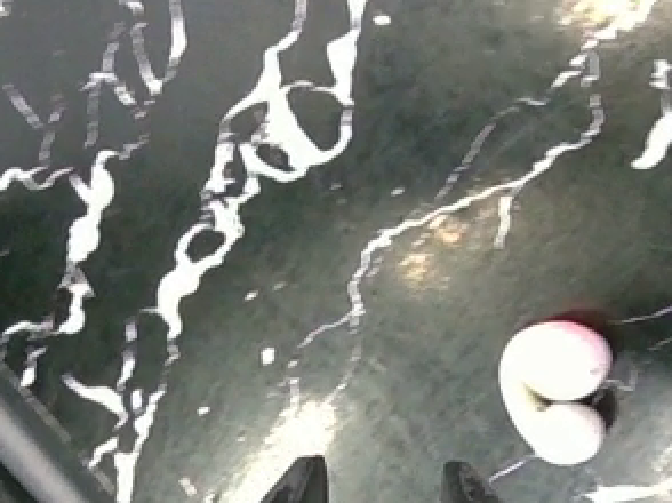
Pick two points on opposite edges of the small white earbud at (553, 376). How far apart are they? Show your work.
Physical size ≈ 2.9 cm
Edge pixels: (545, 461), (559, 320)
Apparent size = √((559 − 545)² + (461 − 320)²) = 142 px
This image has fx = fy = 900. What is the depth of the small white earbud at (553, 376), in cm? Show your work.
Depth = focal length × physical size / apparent size = 900 × 2.9 / 142 = 18.4 cm
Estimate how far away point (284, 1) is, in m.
0.186
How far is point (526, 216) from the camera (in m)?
0.174
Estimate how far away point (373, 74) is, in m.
0.181
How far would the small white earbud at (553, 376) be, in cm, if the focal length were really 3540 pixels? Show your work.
Depth = focal length × physical size / apparent size = 3540 × 2.9 / 142 = 72.3 cm
